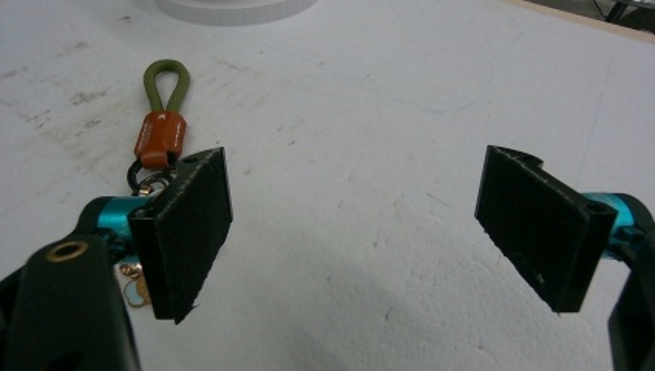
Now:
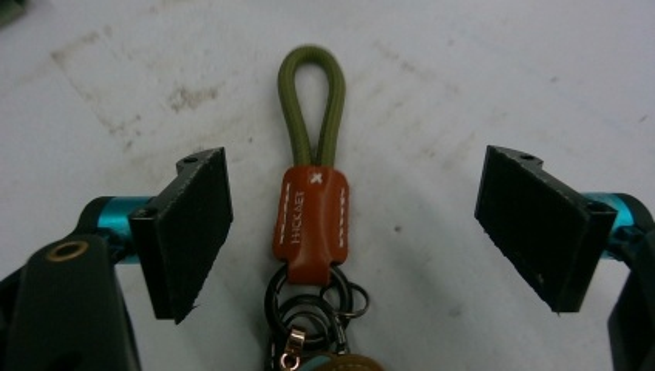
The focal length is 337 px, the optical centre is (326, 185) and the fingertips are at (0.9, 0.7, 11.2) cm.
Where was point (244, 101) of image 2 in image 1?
[125, 95]
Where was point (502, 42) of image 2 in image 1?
[294, 49]
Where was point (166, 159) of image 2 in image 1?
[67, 130]
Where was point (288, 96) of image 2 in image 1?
[151, 88]
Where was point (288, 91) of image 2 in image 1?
[150, 85]
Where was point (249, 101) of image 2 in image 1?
[128, 94]
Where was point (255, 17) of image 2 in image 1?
[133, 52]
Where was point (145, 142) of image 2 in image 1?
[53, 123]
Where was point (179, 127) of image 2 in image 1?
[78, 112]
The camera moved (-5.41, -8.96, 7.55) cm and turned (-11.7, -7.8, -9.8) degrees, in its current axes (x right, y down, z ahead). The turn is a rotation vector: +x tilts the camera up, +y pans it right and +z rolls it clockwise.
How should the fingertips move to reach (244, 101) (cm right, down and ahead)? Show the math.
Same point in image 1: (125, 95)
Lens distortion: small
With the camera's turn undone = (125, 95) rotated by (11.7, 7.8, 9.8) degrees = (192, -6)
Shift in y = -6 - 101 = -107 px
Pixels from centre = -6 - 185 = -191 px
Depth = (focal length * move down - pixels from centre * move ahead) / shift = (337 * (-8.96) - (-191) * 7.55) / (-107) = (-3019.52 - (-1442.05)) / (-107) = -1577.47 / (-107) = 14.7 cm
Right of the camera = (x - centre x) * depth / focal length = (244 - 326) * 14.7 / 337 = -3.6 cm
Down from the camera = (y - centre y) * depth / focal length = (101 - 185) * 14.7 / 337 = -3.7 cm
Offset = (right, down, depth) - fingertips = (-3.6, -3.7, 14.7) - (0.9, 0.7, 11.2) = (-4.5, -4.4, 3.5) cm
Between the fingers? no
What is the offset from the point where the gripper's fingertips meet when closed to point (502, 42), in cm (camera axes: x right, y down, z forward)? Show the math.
Same point in image 1: (294, 49)
Lens distortion: small
With the camera's turn undone = (294, 49) rotated by (11.7, 7.8, 9.8) degrees = (372, -39)
Shift in x = 372 - 502 = -130 px
Pixels from centre = 372 - 326 = 46 px
Depth = (focal length * move right - pixels from centre * move ahead) / shift = (337 * (-5.41) - 46 * 7.55) / (-130) = (-1823.17 - 347.3) / (-130) = -2170.47 / (-130) = 16.7 cm
Right of the camera = (x - centre x) * depth / focal length = (502 - 326) * 16.7 / 337 = 8.7 cm
Down from the camera = (y - centre y) * depth / focal length = (42 - 185) * 16.7 / 337 = -7.1 cm
Offset = (right, down, depth) - fingertips = (8.7, -7.1, 16.7) - (0.9, 0.7, 11.2) = (7.8, -7.8, 5.5) cm
Between the fingers? no
